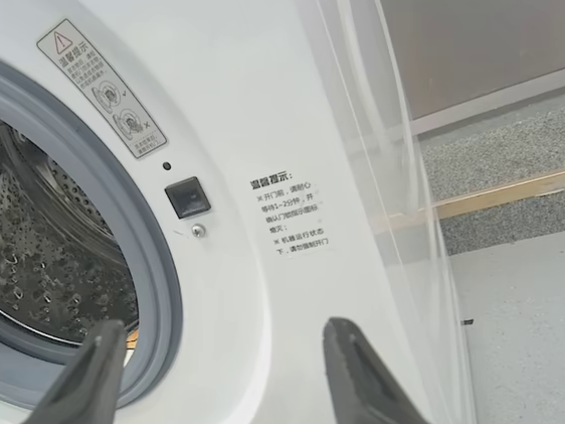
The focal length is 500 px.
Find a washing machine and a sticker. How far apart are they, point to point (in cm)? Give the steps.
Washing machine: at (154, 149), depth ≈ 28.7 cm
Sticker: at (64, 45), depth ≈ 26.5 cm
Gap across the image ≈ 6.8 cm
Depth gap = 28.7 - 26.5 = 2.2 cm
Total distance = √(gap across the image² + depth gap²) = √(6.8² + 2.2²) = 7.1 cm
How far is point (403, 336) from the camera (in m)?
0.29
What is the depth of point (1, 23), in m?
0.27
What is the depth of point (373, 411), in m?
0.08
